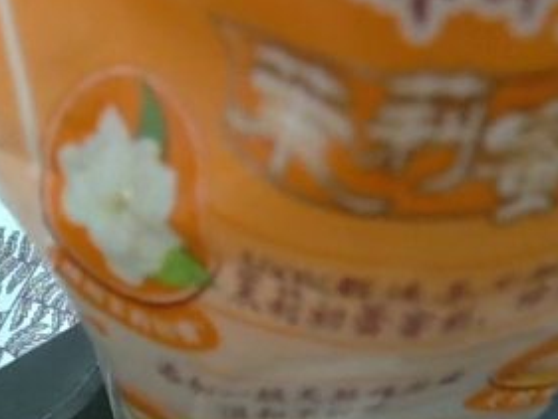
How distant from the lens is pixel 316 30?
38 millimetres

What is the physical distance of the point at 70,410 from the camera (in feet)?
0.257

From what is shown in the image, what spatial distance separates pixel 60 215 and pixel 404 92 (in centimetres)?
2.3

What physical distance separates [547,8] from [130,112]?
0.073 ft

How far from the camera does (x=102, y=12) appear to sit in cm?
4.0

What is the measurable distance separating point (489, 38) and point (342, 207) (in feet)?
0.040

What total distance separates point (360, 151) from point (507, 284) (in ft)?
0.053

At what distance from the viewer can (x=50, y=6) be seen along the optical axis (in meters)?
0.041

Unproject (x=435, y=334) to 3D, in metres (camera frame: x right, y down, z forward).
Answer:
(0.011, 0.009, 0.053)

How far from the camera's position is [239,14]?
0.038m

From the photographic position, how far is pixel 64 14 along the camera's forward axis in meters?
0.041

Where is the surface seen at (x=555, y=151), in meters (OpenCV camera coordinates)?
(0.015, -0.003, 0.043)

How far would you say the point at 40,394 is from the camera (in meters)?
0.083

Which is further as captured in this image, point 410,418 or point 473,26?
point 410,418

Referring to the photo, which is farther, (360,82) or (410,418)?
(410,418)

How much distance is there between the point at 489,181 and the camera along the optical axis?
4.4cm

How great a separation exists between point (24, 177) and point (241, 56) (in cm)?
1.8

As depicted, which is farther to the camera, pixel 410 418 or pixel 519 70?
pixel 410 418

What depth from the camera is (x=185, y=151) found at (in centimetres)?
4.3

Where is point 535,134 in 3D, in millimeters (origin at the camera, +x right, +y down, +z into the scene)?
(14, -4, 42)

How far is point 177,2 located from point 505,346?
3.5 centimetres
